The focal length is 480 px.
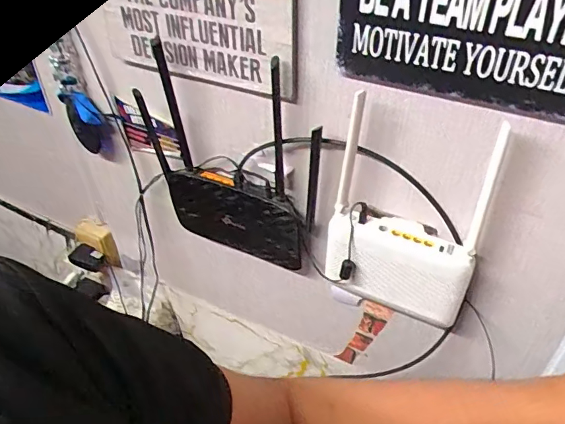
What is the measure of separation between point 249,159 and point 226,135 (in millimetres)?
101

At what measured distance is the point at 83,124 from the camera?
0.873m

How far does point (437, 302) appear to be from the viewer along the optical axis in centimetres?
61.6

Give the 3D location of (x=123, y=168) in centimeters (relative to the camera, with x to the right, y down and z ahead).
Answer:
(-29.3, -8.1, 89.0)

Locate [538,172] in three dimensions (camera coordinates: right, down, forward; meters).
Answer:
(0.268, -0.041, 0.504)

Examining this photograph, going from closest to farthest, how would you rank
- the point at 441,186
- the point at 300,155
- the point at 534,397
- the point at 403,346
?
the point at 534,397, the point at 441,186, the point at 300,155, the point at 403,346

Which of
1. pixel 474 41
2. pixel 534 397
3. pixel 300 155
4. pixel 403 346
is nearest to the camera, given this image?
pixel 534 397

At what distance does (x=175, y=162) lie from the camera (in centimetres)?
79.1

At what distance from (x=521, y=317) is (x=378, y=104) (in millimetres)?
340

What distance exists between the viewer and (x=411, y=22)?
48.4 cm

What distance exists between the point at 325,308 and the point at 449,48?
517 millimetres

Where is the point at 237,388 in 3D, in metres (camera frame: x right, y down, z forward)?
(-0.036, 0.139, 0.382)

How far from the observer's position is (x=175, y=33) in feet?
2.182

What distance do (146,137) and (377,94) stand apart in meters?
0.443

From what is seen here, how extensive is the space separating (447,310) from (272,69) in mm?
374

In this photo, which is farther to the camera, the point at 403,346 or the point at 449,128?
the point at 403,346

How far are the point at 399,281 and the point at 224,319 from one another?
18.51 inches

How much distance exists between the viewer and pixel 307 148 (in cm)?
64.4

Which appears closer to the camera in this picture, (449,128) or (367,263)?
(449,128)

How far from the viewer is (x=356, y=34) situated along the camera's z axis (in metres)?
0.508

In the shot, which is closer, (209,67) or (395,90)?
(395,90)

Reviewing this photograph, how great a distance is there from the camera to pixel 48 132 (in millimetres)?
1046

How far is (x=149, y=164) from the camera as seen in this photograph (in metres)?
0.853
